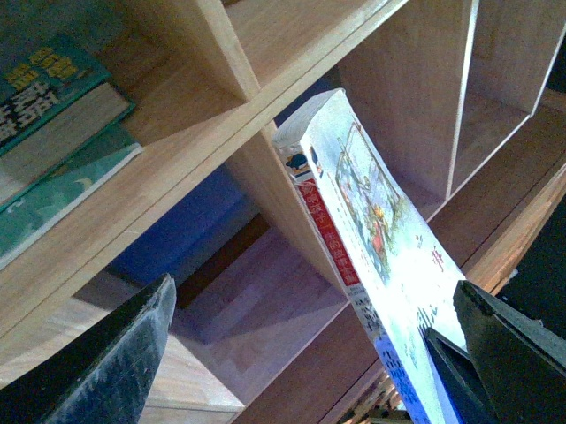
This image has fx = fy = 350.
Query: How far off is the teal book seen at (26, 220) from the hand's fingertips?
Result: 318mm
